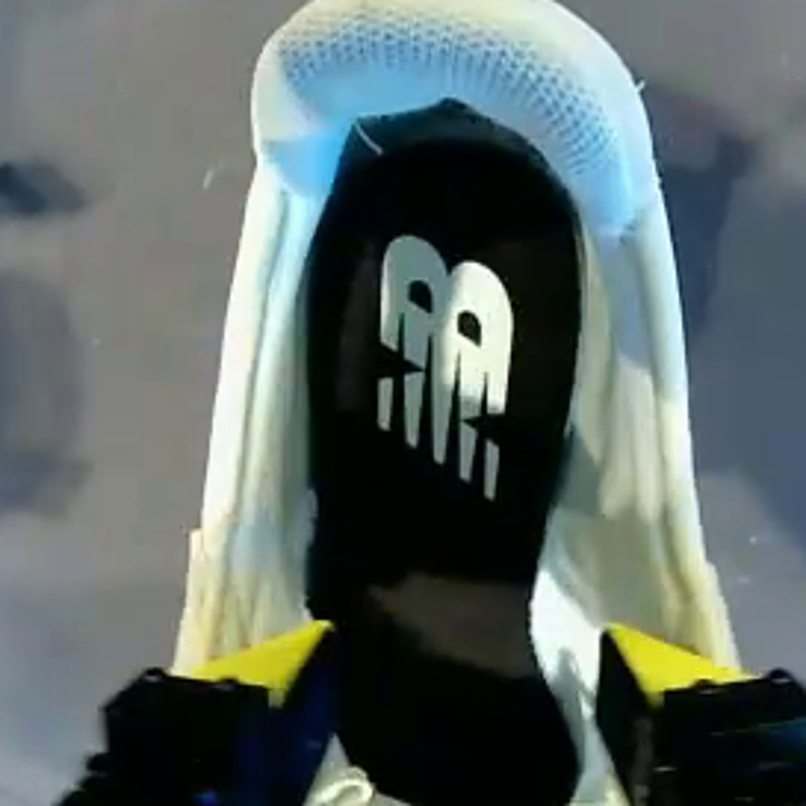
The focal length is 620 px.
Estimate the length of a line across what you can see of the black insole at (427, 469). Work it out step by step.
Physical size ≈ 5.8 cm
Edge pixels: (311, 469), (559, 469)
Size in pixels = 559 − 311 = 248 px
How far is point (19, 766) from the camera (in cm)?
22.6
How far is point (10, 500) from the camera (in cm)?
18.9
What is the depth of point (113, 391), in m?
0.179
